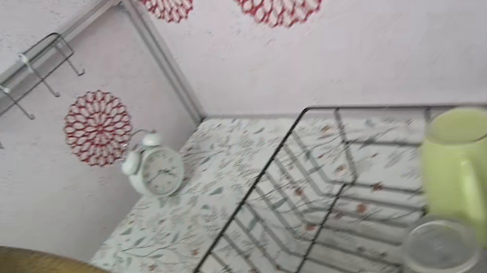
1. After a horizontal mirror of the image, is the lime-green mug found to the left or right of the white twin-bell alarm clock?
Left.
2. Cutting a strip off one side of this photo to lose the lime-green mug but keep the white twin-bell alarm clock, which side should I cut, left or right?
Right.
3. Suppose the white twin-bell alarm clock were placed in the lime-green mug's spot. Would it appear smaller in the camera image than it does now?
No.
